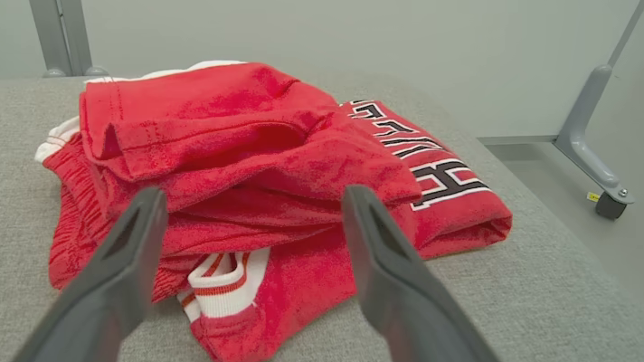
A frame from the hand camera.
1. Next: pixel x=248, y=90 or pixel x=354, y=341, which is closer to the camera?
pixel x=354, y=341
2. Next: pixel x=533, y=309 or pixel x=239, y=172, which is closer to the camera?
pixel x=239, y=172
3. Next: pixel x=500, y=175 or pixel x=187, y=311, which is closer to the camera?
pixel x=187, y=311
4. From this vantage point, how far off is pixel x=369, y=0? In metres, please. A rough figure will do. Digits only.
0.70
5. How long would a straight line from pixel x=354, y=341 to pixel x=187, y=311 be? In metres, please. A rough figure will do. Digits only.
0.08
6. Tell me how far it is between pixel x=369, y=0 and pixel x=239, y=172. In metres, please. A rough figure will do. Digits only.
0.61
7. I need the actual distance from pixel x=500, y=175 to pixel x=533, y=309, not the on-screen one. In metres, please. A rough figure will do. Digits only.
0.13
